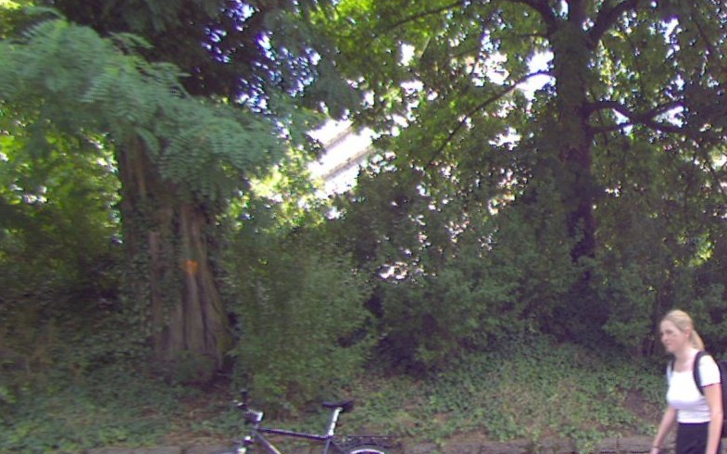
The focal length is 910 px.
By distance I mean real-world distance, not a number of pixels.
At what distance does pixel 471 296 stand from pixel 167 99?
11.7 feet

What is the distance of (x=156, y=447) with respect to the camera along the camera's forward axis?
24.1 feet

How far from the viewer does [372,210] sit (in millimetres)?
9471

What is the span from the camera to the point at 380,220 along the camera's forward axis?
9.51 meters

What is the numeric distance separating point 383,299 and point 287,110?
2.35 m

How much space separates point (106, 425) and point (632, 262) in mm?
4991

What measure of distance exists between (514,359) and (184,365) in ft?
9.89

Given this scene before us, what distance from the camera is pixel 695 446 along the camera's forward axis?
16.5 ft

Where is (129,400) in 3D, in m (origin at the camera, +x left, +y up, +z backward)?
(1.86, -1.38, -7.92)

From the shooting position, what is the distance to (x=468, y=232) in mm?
8730

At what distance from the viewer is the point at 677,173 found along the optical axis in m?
12.5

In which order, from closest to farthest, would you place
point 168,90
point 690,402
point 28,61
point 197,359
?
point 690,402, point 28,61, point 168,90, point 197,359

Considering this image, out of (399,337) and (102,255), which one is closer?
(399,337)

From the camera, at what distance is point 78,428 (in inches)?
292

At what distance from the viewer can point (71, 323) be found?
898 cm

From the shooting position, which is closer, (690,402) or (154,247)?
(690,402)

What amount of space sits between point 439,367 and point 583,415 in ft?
4.83

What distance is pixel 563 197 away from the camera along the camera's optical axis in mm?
11224

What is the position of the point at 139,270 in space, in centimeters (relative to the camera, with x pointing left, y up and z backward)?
(193, -40, -877)

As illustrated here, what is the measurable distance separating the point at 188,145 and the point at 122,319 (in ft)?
9.95

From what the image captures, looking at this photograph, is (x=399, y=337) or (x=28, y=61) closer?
(x=28, y=61)

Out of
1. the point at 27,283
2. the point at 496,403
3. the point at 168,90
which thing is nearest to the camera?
the point at 168,90

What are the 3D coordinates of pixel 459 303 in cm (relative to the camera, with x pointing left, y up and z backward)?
(-90, -67, -858)
